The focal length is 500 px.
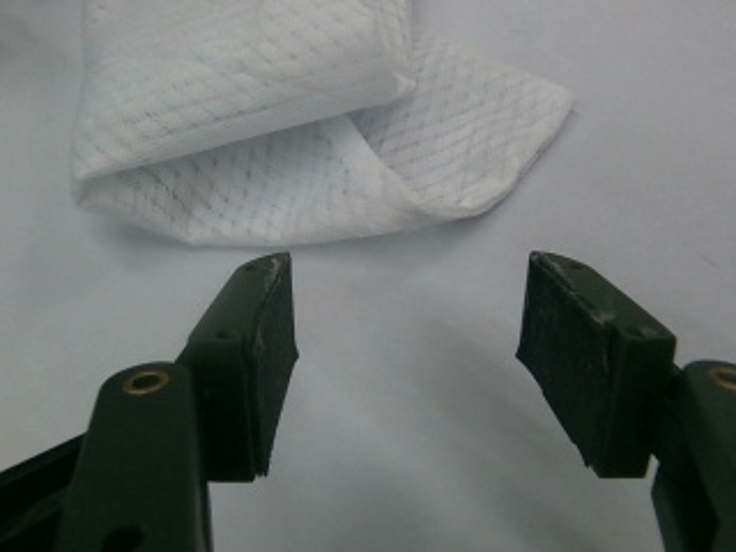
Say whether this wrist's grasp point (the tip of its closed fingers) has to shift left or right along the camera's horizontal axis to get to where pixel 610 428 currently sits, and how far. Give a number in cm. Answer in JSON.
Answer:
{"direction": "right", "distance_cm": 2.3}

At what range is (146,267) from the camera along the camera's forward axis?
169 mm

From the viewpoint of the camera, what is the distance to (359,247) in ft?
0.52

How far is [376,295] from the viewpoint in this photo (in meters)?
0.15

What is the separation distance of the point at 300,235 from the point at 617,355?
107 millimetres

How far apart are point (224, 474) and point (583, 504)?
0.282 ft

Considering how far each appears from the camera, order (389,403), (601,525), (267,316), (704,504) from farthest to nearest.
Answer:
1. (389,403)
2. (601,525)
3. (267,316)
4. (704,504)

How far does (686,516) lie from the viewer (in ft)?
0.20

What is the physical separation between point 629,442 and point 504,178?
104mm

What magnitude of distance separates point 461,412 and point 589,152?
0.312ft

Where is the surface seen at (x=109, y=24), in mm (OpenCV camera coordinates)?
(-88, -86, 171)

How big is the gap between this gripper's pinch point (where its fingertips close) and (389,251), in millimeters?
47

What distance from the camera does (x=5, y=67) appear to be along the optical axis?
0.24 m

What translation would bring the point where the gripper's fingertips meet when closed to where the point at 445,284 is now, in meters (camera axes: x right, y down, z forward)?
(0.011, -0.004, 0.036)

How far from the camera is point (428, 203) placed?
14.6 cm

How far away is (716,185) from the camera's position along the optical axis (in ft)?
0.48

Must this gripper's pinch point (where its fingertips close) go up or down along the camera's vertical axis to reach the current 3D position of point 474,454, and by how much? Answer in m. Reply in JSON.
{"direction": "down", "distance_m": 0.038}

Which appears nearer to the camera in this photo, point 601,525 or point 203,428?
point 203,428

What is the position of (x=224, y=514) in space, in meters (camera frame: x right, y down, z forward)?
(-0.036, 0.060, 0.128)

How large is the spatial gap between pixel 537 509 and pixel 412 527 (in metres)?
0.03

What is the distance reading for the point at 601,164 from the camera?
0.517 ft

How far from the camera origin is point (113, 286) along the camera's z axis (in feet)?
0.55

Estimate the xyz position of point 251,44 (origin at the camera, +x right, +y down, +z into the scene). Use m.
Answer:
(-0.034, -0.068, 0.147)

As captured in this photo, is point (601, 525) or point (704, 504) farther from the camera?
point (601, 525)

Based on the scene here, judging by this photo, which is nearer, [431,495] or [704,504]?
[704,504]

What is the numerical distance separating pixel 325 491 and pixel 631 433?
0.08 meters

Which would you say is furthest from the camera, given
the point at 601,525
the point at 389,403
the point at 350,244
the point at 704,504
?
the point at 350,244
